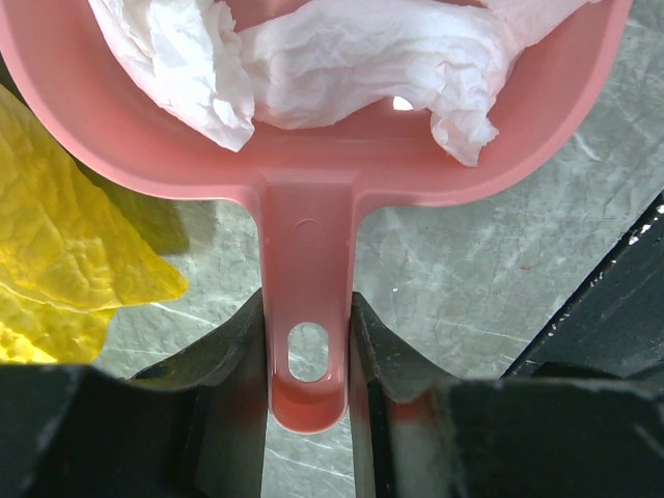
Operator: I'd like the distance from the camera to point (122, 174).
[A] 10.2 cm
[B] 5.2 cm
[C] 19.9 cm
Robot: [A] 10.2 cm
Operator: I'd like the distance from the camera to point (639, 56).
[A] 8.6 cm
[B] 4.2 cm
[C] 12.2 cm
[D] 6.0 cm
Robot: [C] 12.2 cm
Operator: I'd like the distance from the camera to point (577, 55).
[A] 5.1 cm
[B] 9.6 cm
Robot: [B] 9.6 cm
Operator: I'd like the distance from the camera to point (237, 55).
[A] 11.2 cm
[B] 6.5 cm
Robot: [A] 11.2 cm
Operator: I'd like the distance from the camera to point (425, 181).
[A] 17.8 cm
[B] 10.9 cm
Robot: [B] 10.9 cm
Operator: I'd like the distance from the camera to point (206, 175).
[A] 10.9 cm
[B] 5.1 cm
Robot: [A] 10.9 cm
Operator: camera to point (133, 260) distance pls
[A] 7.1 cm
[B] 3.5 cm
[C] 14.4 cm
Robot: [C] 14.4 cm
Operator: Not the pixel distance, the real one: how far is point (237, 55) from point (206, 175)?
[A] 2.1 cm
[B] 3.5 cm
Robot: [B] 3.5 cm
